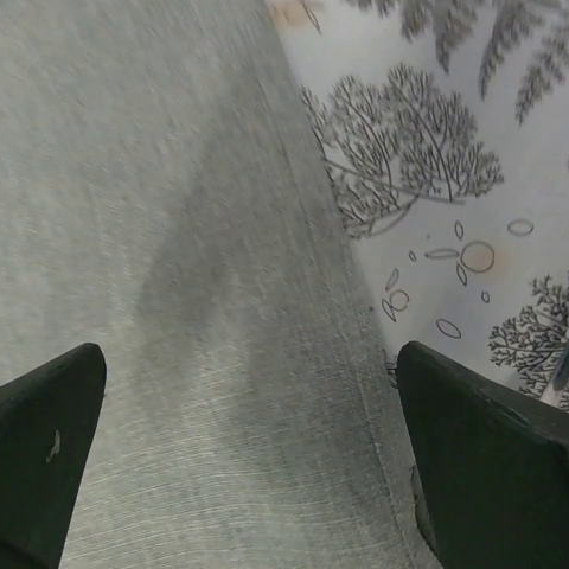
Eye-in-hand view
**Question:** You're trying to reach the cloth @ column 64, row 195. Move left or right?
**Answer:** Left.

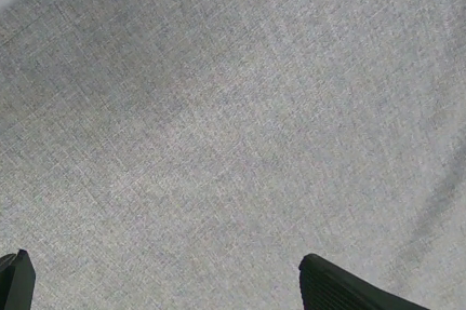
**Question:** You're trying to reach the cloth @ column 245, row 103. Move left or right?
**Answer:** Right.

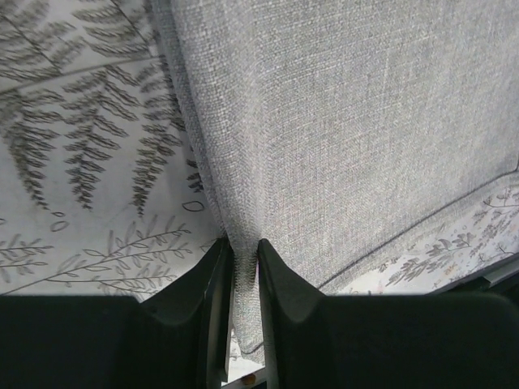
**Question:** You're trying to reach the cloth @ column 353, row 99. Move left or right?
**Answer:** Right.

